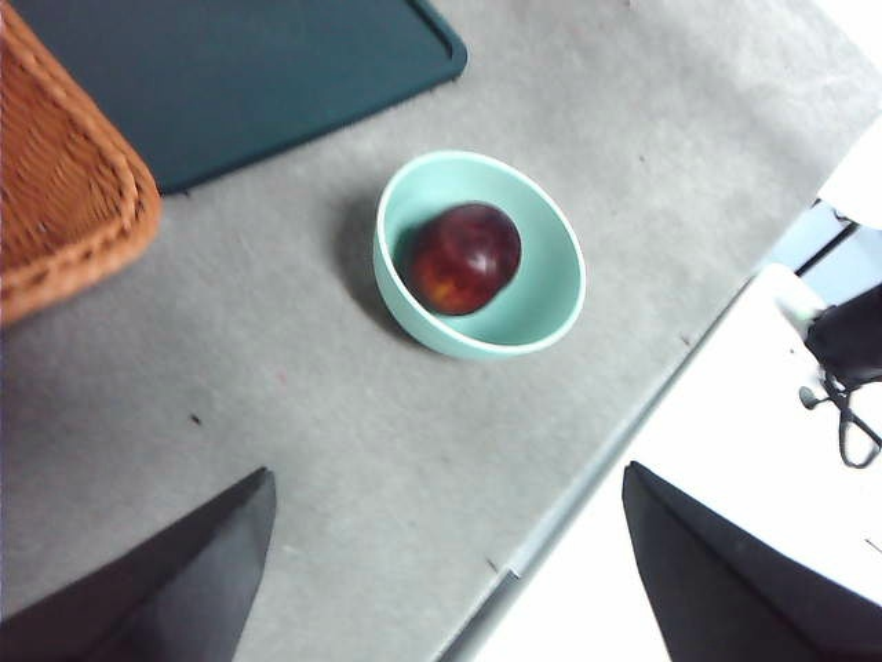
Prompt: Can you confirm the bowl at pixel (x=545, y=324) lies to the right of the end effector? Write 1 for yes and 0 for no.
Response: 1

Prompt: Are my fingertips within 4 inches of the plum? Write 1 for yes and 0 for no.
Response: 0

Prompt: How far is the bowl in front of your fingers, counting only the direction they point in inches? Just the number.
Response: 8.5

